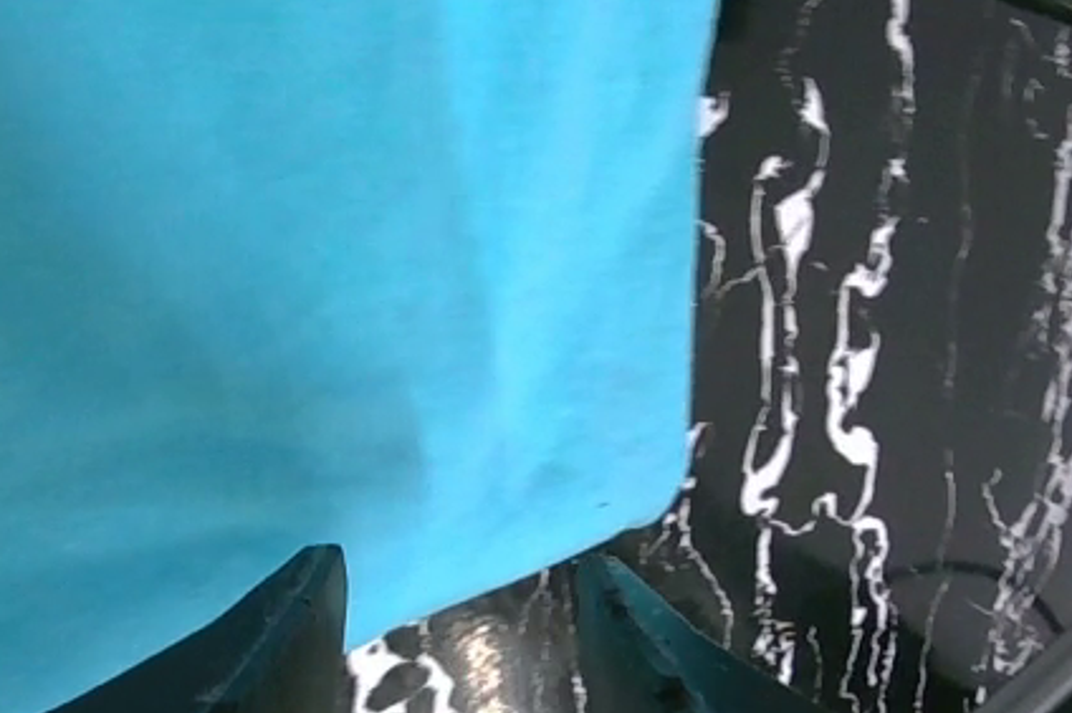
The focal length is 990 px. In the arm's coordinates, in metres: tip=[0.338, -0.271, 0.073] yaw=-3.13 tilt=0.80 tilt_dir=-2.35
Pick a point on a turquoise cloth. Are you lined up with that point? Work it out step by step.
Turquoise cloth: pixel (160, 213)
Where the gripper would land if lowered vertically: (355, 512)
Gap right in the picture ~ -0.030 m
Gap up in the picture ~ 0.052 m
Picture right, in the arm's axes = (cos(yaw), sin(yaw)) = (cos(-3.13), sin(-3.13)) = (-1.000, -0.012)
Picture up, in the arm's axes = (-sin(yaw), cos(yaw)) = (0.012, -1.000)
Move = gap right * picture right + gap up * picture up = -0.030 * (-1.000, -0.012) + 0.052 * (0.012, -1.000) = (0.031, -0.052) m
New position = tip + move = (0.338, -0.271) + (0.031, -0.052) = (0.369, -0.323) m
Length of the move = sqrt(0.031**2 + (-0.052)**2) = 0.061 m
Lined up (within 0.02 m)? 0.061 >= 0.02, so no
